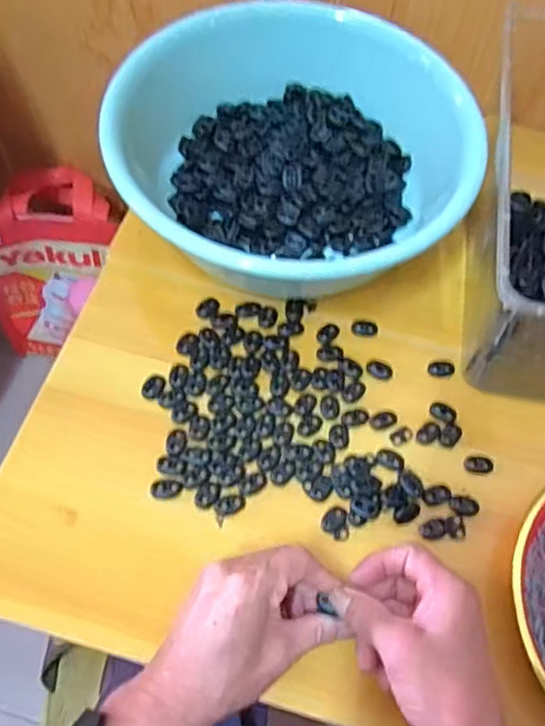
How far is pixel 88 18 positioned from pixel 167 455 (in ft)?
1.571

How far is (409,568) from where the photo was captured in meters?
0.401

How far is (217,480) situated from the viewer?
18.47 inches

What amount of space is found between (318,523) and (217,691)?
0.141 metres

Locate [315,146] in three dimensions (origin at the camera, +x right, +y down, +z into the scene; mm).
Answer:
(39, -192, 588)

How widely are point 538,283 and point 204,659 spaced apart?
0.376 m

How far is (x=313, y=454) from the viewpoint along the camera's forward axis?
483 mm

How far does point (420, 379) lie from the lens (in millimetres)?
517

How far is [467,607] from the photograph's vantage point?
0.370 m

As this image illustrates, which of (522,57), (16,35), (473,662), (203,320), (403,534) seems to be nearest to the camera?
(473,662)

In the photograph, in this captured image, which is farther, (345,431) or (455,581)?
(345,431)

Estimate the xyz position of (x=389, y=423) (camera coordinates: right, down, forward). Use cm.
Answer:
(9.1, 4.8, 49.9)

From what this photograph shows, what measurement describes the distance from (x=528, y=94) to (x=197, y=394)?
0.424 m

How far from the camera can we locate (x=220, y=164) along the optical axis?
581 millimetres

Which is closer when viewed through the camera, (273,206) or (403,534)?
(403,534)

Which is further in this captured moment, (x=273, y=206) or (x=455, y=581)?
(x=273, y=206)

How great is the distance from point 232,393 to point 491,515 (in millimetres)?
216

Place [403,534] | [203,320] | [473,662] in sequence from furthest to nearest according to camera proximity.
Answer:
1. [203,320]
2. [403,534]
3. [473,662]

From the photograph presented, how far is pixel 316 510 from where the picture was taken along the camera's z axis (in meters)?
0.463

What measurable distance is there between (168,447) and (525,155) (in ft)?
1.604

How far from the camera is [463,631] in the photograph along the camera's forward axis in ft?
1.184

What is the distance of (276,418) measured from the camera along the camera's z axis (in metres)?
0.495

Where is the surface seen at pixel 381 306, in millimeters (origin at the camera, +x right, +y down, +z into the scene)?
(93, -47, 548)
